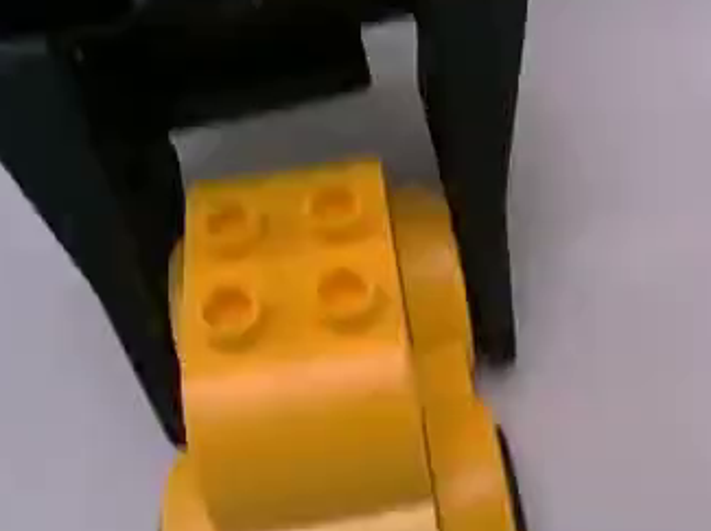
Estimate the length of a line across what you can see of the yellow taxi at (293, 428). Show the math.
Real size ≈ 4.8 cm
Edges: (186, 444), (482, 400)
Apparent size = sqrt((482 - 186)^2 + (444 - 400)^2) = 299 px
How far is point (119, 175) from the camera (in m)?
0.157
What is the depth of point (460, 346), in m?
0.155
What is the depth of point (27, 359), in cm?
19.1
